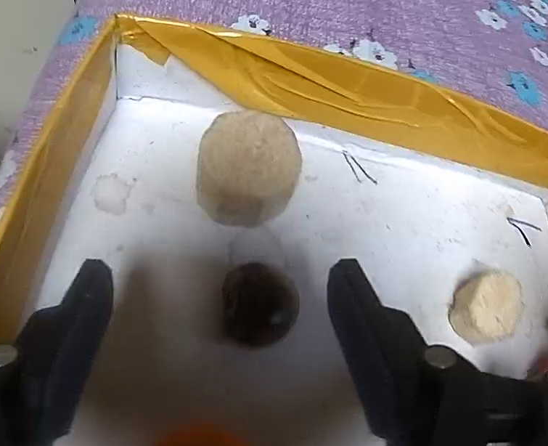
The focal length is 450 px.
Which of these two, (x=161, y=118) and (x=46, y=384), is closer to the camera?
(x=46, y=384)

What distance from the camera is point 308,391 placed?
14.4cm

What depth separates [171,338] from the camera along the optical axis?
14.0cm

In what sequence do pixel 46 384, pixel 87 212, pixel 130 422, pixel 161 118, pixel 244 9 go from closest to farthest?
pixel 46 384
pixel 130 422
pixel 87 212
pixel 161 118
pixel 244 9

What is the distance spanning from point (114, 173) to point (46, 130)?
4.3 centimetres

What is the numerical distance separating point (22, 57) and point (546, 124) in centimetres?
125.5

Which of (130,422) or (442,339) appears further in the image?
(442,339)

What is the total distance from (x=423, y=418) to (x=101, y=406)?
9.7cm

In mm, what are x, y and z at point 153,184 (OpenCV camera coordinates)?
(-44, -14, 158)

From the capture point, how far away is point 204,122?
6.79 inches

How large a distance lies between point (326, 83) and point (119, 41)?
0.078 meters

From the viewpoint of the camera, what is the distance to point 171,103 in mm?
171

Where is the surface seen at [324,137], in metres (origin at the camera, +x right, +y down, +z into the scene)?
(0.021, -0.035, 0.182)

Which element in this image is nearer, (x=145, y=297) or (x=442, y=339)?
(x=145, y=297)

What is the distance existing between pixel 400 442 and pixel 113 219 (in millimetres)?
117

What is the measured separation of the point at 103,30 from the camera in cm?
13.2

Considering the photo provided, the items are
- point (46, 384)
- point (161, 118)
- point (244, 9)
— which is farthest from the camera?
point (244, 9)

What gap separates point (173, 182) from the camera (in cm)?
16.0

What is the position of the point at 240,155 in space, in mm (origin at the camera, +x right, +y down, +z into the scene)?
(-10, -21, 139)

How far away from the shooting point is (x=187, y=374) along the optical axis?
5.39 inches

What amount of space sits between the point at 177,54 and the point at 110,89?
0.029 metres

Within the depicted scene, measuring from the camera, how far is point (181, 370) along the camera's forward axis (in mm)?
137

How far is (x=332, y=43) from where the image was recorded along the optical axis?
219 mm
